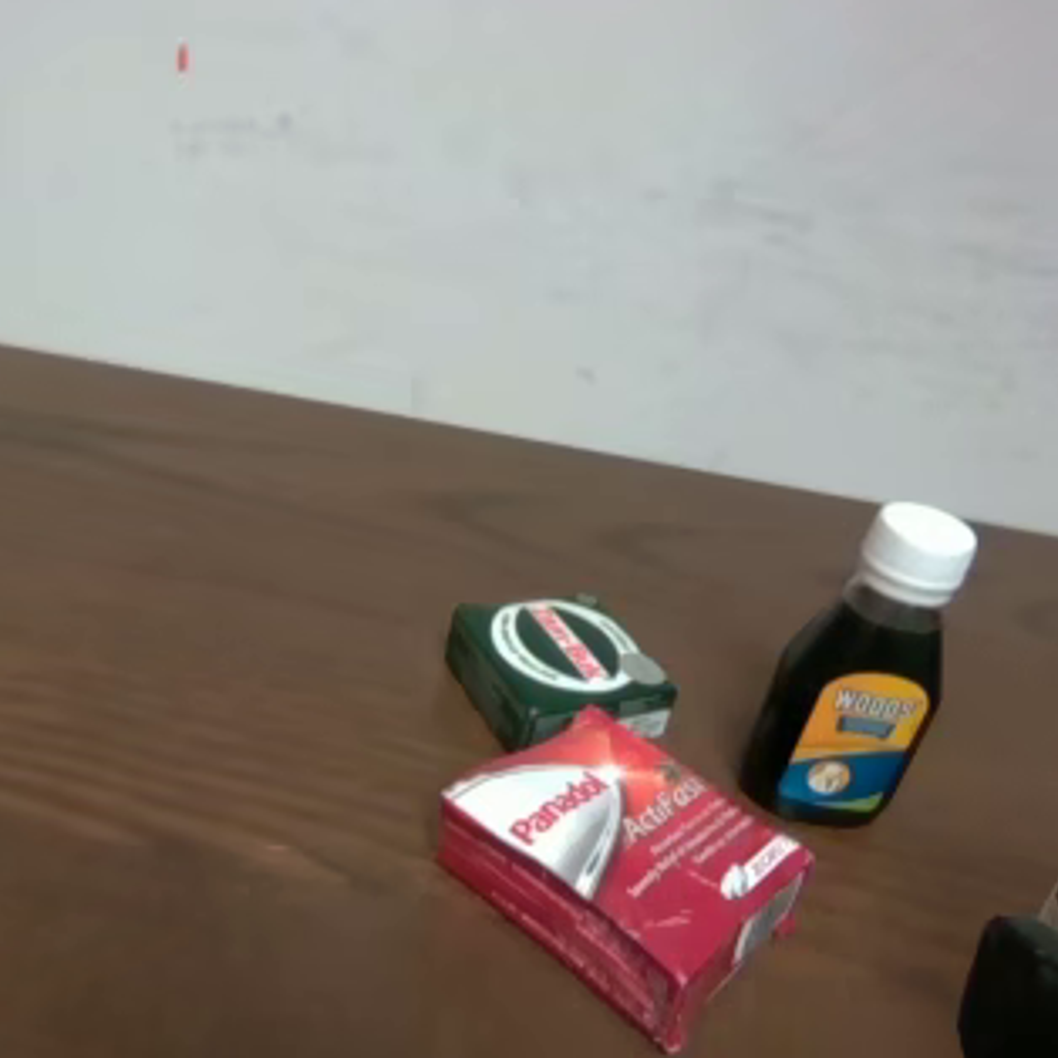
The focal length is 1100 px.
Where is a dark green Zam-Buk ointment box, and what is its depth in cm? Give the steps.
Location: (550, 662)
Edges: (457, 679), (659, 667)
Apparent span = √((659 − 457)² + (679 − 667)²) = 202 px
Actual span ≈ 7.3 cm
Distance from the camera = focal length × actual span / apparent span = 1100 × 7.3 / 202 = 39.8 cm
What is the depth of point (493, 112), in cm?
52.7
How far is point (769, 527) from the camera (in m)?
0.57
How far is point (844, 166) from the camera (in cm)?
51.9
